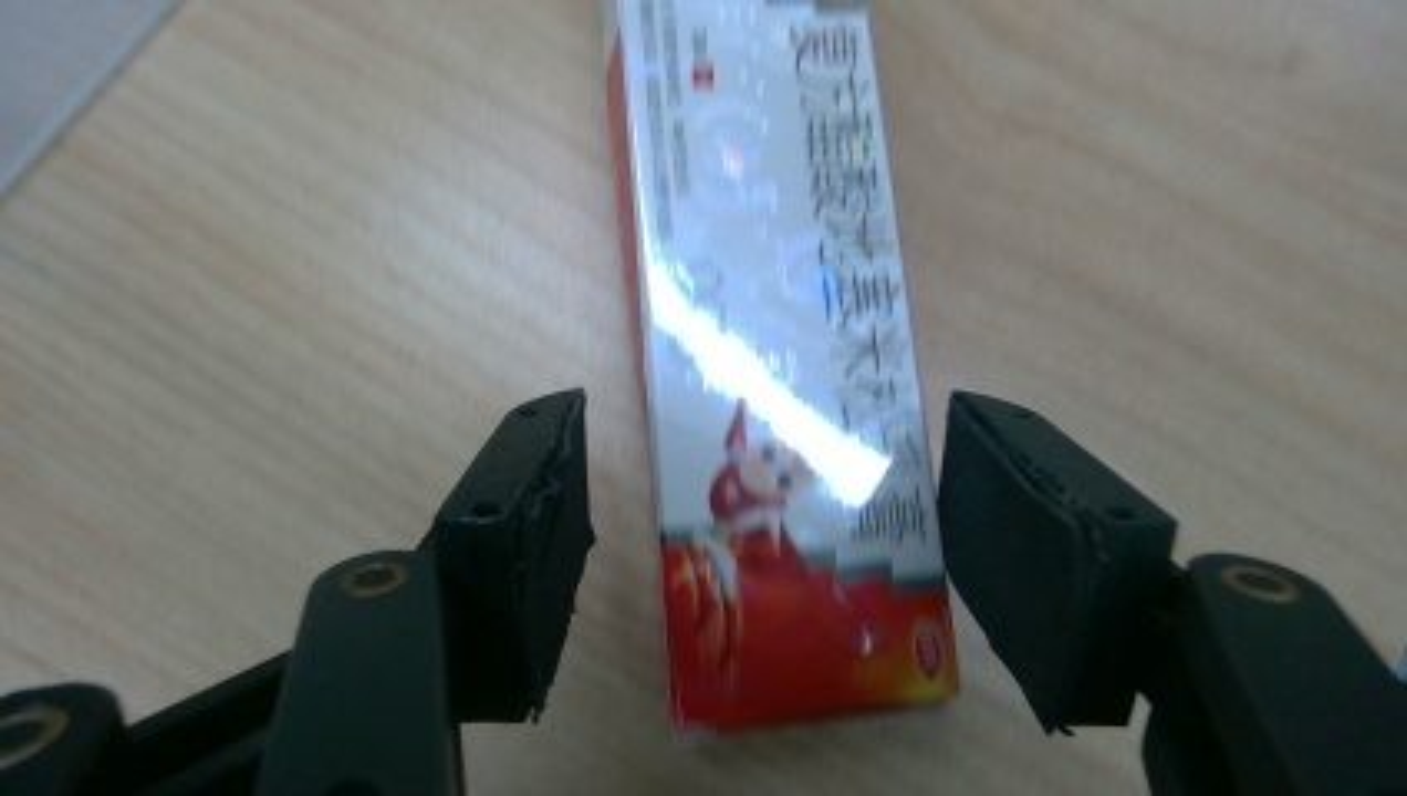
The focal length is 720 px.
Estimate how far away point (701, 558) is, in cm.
10.5
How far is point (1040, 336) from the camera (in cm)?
13.2
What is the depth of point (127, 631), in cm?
11.6
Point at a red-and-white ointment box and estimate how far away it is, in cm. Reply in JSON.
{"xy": [804, 578], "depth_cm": 10.6}
